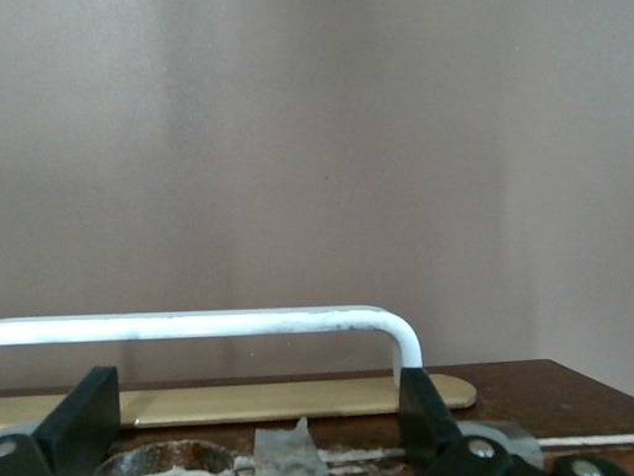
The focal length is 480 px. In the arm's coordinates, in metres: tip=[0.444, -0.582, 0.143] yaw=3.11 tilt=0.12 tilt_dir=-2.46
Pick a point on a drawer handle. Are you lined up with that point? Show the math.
Drawer handle: at (175, 331)
Going straight down, the gripper lands at: (260, 394)
Offset right in the picture ≈ -0.030 m
Offset up in the picture ≈ 0.022 m
Picture right, in the arm's axes = (cos(yaw), sin(yaw)) = (cos(3.11), sin(3.11)) = (-1.000, 0.032)
Picture up, in the arm's axes = (-sin(yaw), cos(yaw)) = (-0.032, -1.000)
Move = offset right * picture right + offset up * picture up = -0.030 * (-1.000, 0.032) + 0.022 * (-0.032, -1.000) = (0.029, -0.023) m
Target = tip + move = (0.444, -0.582) + (0.029, -0.023) = (0.473, -0.605) m
Length of the move = sqrt(0.029^2 + (-0.023)^2) = 0.037 m
Lined up (within 0.02 m)? 0.037 >= 0.02, so no
